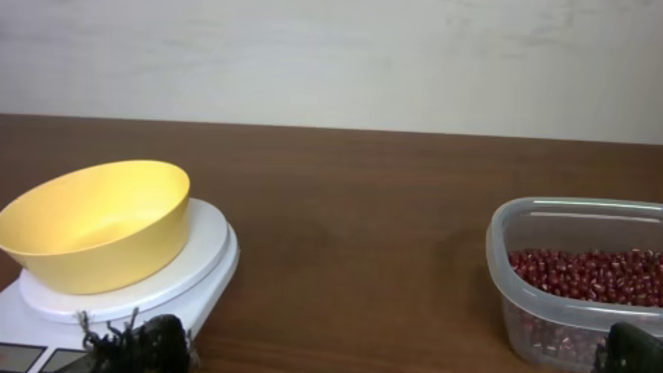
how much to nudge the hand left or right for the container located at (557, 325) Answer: The side-to-side move that centers the gripper on the container located at (557, 325) is 9.2 centimeters right.
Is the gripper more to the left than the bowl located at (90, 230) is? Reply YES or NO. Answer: NO
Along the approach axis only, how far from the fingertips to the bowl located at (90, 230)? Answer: The approach-axis offset between the TCP and the bowl located at (90, 230) is 22.1 centimeters.
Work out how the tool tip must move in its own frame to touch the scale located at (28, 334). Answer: In the gripper's frame, the offset from the fingertips to the scale located at (28, 334) is 24.0 centimeters left, 13.5 centimeters down and 13.9 centimeters forward.
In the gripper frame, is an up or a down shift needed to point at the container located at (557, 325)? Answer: To aim directly at the container located at (557, 325), the end effector must shift, in its own frame, down.
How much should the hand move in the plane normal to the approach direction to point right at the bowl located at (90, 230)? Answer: The alignment correction needed for the bowl located at (90, 230) in the end effector's frame is 24.5 centimeters left and 10.5 centimeters down.
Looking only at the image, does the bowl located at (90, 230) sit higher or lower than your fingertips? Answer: The bowl located at (90, 230) is higher in the image.
